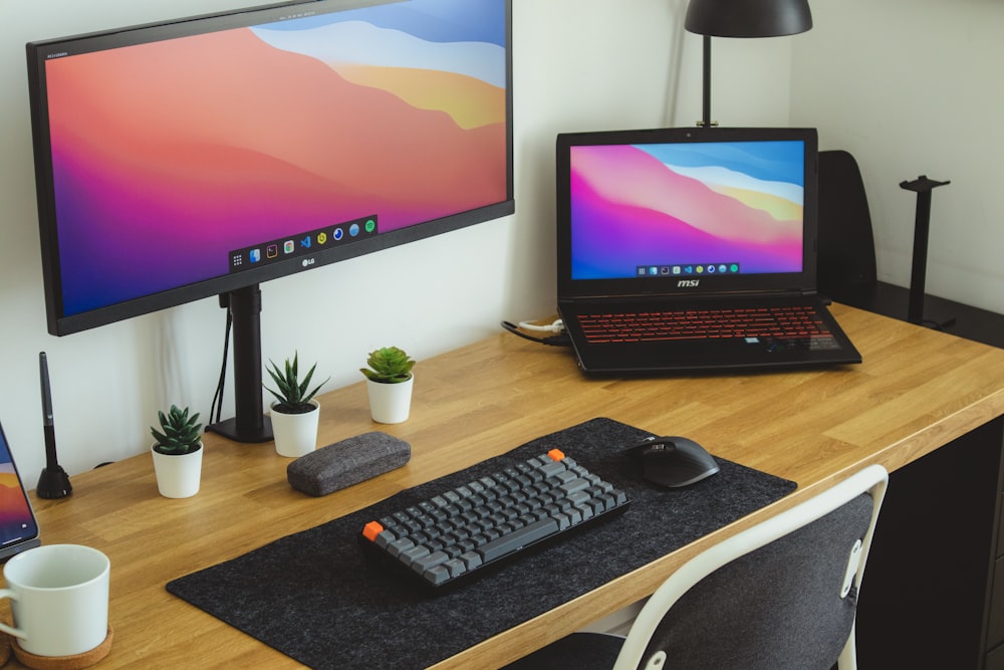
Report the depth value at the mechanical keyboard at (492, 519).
About 2.10 metres.
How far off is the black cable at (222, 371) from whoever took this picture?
2.39 metres, roughly.
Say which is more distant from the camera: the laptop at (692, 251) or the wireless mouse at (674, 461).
It would be the laptop.
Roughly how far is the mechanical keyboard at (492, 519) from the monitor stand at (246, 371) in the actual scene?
Roughly 0.41 metres in a straight line.
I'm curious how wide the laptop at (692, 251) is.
0.36 metres
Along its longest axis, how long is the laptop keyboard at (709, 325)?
Around 0.33 metres long.
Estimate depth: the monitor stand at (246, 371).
It's about 2.34 metres away.
